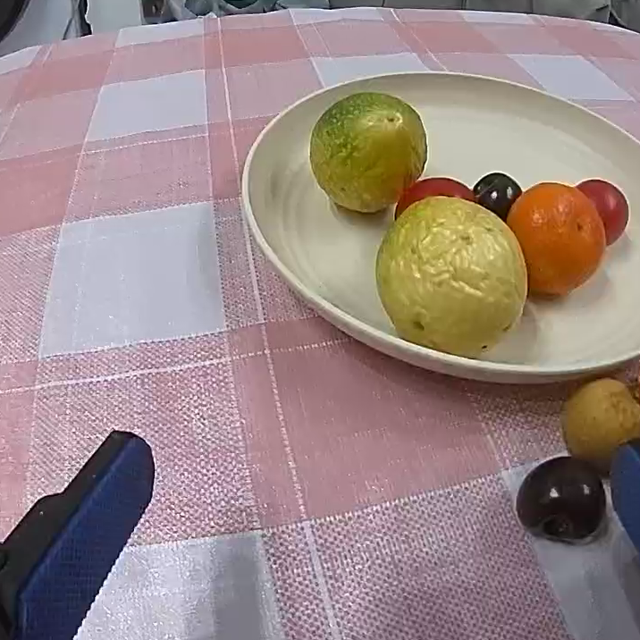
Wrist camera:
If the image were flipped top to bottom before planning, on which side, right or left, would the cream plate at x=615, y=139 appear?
right
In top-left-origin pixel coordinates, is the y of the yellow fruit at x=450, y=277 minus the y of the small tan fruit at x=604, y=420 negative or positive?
negative
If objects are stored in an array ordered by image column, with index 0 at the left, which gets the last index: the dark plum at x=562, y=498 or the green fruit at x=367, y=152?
the dark plum
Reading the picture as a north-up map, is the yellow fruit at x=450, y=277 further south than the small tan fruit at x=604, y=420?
no
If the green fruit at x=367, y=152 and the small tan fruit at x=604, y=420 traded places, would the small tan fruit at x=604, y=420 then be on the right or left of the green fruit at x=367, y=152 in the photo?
left
